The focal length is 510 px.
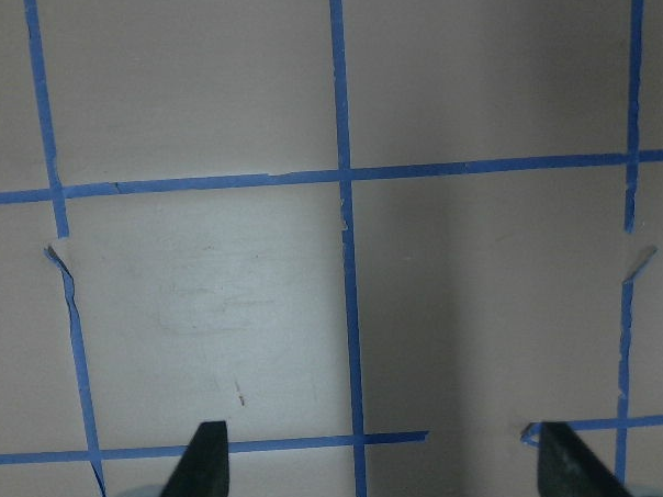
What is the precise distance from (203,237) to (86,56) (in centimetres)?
17.1

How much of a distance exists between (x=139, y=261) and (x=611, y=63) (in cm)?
42.6

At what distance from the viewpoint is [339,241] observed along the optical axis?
43.5cm

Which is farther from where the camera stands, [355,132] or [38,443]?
[38,443]

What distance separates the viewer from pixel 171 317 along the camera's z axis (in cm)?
44.6

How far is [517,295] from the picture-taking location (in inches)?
17.42

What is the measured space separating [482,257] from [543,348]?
0.332 feet

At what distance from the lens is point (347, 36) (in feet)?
1.339

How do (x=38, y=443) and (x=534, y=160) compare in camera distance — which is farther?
(x=38, y=443)

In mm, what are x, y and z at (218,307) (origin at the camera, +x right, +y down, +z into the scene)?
(-98, 52, 445)

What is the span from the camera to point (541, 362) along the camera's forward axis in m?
0.452

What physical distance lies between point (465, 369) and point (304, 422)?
154 mm

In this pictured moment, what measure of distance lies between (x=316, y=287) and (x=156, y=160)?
0.561 ft

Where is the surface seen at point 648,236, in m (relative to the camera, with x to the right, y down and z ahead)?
(0.273, -0.010, 0.434)

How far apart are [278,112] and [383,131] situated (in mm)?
88

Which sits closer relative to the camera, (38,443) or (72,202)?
(72,202)

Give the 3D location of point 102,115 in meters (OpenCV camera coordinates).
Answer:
(-0.187, -0.108, 0.419)

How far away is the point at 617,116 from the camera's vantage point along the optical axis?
41.8 centimetres

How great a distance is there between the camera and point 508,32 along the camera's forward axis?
0.408 meters

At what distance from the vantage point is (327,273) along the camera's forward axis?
17.32 inches

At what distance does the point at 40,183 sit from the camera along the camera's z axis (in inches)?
16.85
